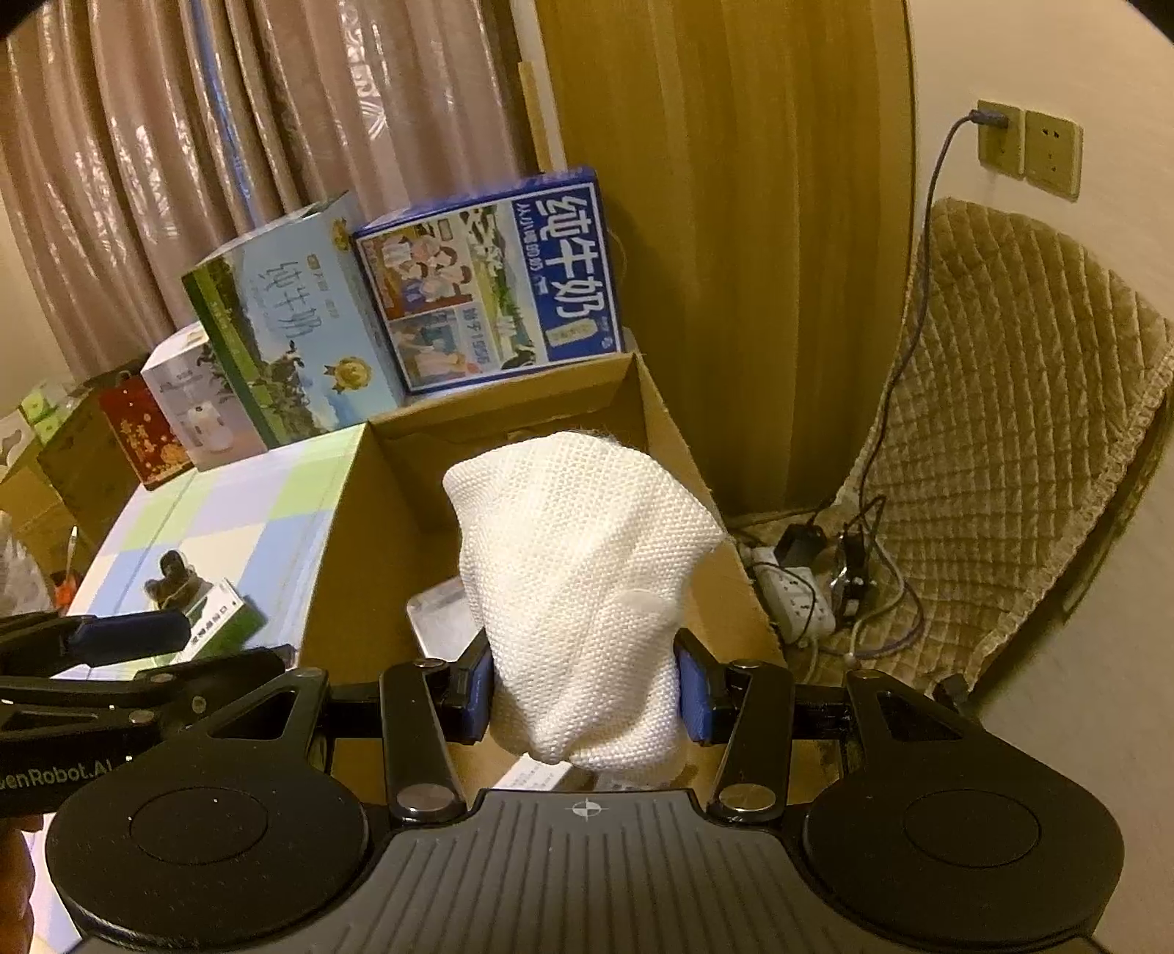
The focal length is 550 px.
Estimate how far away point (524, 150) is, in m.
1.187
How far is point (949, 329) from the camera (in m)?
0.552
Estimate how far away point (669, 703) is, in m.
0.114
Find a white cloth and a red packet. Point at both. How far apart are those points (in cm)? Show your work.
White cloth: at (585, 541), depth ~ 11.7 cm
Red packet: at (144, 435), depth ~ 59.1 cm
Gap in the image plane ~ 63.7 cm
Depth gap = 59.1 - 11.7 = 47.4 cm
Straight-line distance = sqrt(gap in the image plane**2 + depth gap**2) = sqrt(63.7**2 + 47.4**2) = 79.4 cm
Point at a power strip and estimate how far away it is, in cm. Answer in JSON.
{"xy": [789, 597], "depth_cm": 68.0}
